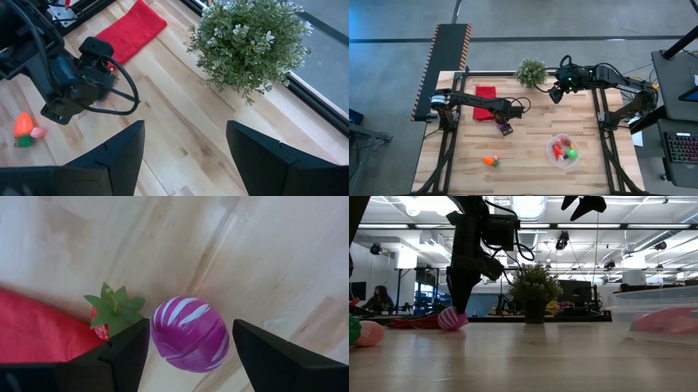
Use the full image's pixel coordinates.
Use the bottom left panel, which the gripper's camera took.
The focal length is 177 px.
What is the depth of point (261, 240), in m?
0.131
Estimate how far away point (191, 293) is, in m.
0.144
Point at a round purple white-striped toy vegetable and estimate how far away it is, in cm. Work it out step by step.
Location: (188, 333)
Edge pixels: (169, 299), (210, 370)
Size in pixels = sqrt((210 - 169)**2 + (370 - 299)**2) = 82 px
Actual size ~ 5.4 cm
Depth = focal length * actual size / size in pixels = 177 * 5.4 / 82 = 11.7 cm
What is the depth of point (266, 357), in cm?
7.3
